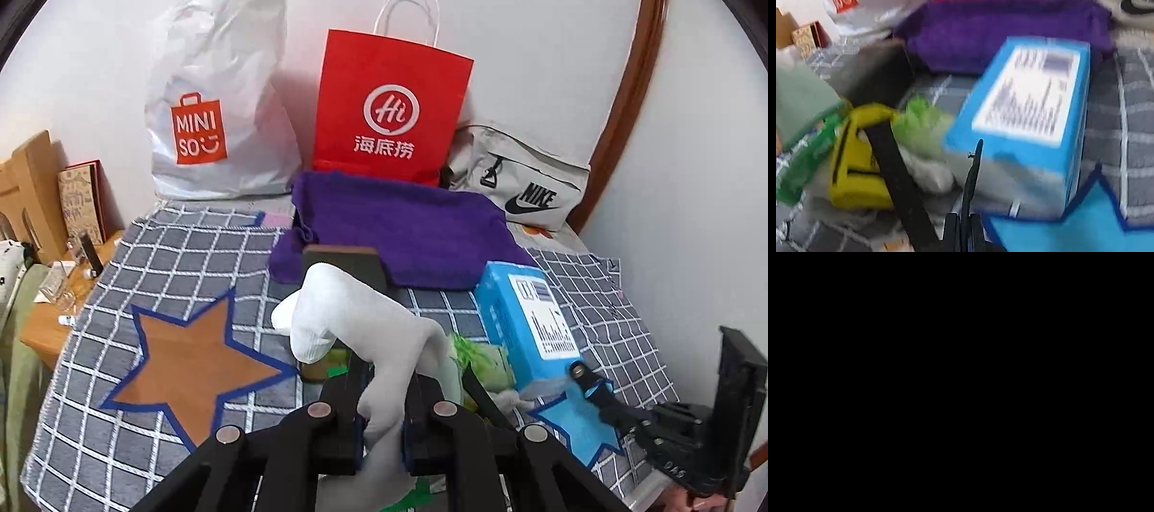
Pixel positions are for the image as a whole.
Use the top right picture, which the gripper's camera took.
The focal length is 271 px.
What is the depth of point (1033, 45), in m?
0.24
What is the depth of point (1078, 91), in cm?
19.3
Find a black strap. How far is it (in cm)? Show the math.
Position in the image: (901, 174)
Edge pixels: (891, 198), (918, 188)
Apparent size = sqrt((918 - 891)**2 + (198 - 188)**2) = 29 px
Actual size ~ 2.2 cm
Distance from the camera = focal length * actual size / apparent size = 271 * 2.2 / 29 = 20.6 cm
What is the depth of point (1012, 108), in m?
0.19
